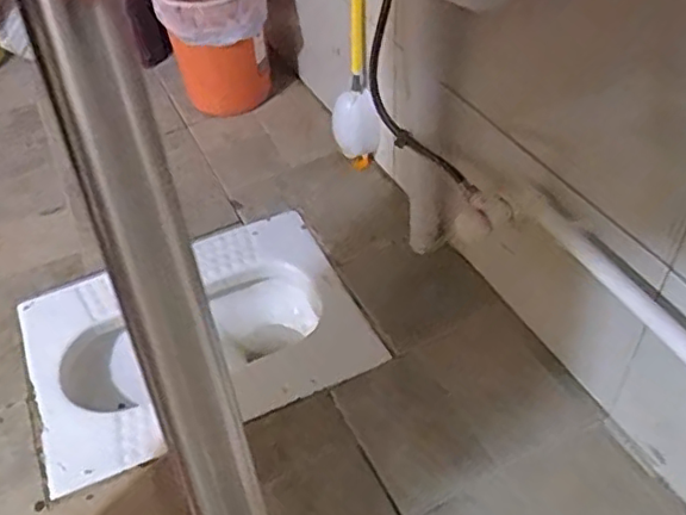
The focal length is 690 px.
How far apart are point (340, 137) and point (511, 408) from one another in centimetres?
60.2

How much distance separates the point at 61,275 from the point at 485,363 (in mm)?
747

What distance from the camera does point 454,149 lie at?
3.585 feet

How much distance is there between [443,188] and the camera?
3.591ft

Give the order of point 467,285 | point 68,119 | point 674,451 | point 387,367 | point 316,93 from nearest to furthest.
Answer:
1. point 68,119
2. point 674,451
3. point 387,367
4. point 467,285
5. point 316,93

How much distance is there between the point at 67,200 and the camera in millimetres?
1489

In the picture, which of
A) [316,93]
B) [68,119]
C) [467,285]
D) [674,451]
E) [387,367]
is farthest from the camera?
[316,93]

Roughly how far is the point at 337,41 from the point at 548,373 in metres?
0.715

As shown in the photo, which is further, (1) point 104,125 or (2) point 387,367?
(2) point 387,367

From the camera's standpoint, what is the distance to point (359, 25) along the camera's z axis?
3.891 ft

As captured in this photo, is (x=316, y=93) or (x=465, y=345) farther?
(x=316, y=93)

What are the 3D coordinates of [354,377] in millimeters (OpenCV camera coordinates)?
(16, 186, 1083)

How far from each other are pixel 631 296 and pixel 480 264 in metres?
0.376

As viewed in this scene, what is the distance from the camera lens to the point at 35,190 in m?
1.529

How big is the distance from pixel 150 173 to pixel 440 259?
1070mm

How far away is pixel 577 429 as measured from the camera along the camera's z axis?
979 millimetres

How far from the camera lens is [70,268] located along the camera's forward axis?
1.236 metres

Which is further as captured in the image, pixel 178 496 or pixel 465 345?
pixel 465 345

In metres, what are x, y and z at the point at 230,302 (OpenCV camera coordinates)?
(-0.204, 0.081, 1.247)

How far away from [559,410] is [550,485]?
4.57 inches

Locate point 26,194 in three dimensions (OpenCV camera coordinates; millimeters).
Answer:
(-706, -140, 1510)

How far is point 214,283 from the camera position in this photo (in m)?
1.215

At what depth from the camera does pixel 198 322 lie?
20.3 cm
